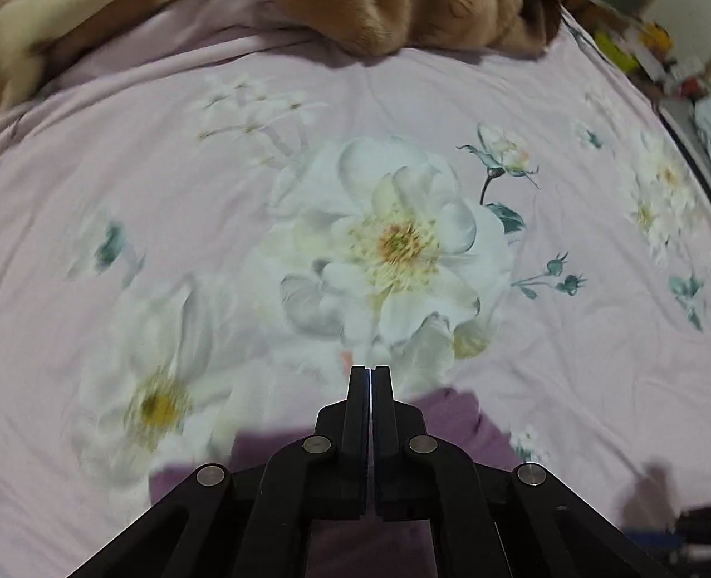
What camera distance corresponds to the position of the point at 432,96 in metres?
0.311

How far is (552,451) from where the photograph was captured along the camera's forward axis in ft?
0.701

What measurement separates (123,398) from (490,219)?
30.8cm

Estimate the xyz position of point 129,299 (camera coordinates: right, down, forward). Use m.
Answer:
(-0.150, 0.007, 0.192)

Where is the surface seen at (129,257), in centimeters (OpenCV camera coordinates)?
(-15.7, -2.1, 20.0)

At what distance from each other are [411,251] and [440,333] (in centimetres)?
6.4

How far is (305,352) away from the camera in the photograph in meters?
0.210

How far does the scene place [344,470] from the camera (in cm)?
6.8

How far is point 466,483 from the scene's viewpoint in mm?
58

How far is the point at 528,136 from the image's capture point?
323 millimetres

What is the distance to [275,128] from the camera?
254mm

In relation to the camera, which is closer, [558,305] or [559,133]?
[558,305]

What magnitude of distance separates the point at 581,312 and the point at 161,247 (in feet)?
1.129

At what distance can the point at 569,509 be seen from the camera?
1.84 inches

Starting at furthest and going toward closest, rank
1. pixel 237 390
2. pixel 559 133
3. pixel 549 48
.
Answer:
pixel 549 48
pixel 559 133
pixel 237 390

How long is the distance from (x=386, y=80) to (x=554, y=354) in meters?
0.307

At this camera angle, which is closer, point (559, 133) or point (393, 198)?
point (393, 198)

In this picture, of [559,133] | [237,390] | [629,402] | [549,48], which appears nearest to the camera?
[237,390]

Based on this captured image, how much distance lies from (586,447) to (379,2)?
456mm

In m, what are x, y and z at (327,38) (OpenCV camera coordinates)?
(-0.035, -0.280, 0.310)

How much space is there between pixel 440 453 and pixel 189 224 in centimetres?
21.6

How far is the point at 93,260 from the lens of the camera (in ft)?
0.632

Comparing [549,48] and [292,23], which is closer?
[292,23]
